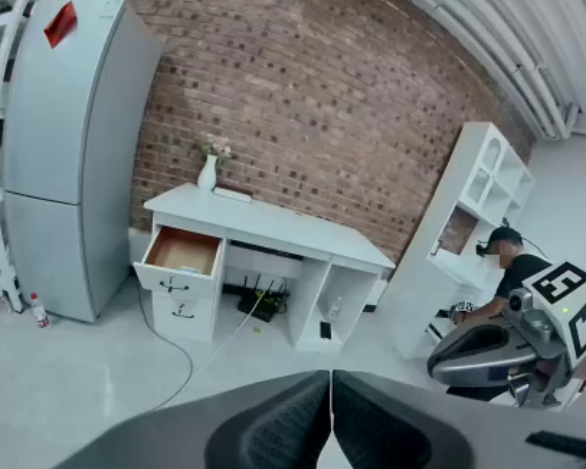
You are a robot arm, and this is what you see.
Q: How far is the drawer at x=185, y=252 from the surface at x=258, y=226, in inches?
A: Roughly 16.3 inches
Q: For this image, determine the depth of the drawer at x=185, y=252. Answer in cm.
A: Roughly 113.0 centimetres
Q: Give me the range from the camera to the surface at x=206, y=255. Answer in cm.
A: Roughly 115.7 centimetres
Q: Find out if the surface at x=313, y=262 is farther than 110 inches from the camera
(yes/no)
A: No
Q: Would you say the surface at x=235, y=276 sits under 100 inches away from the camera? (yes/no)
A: Yes
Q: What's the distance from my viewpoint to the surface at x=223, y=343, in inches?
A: Roughly 51.7 inches
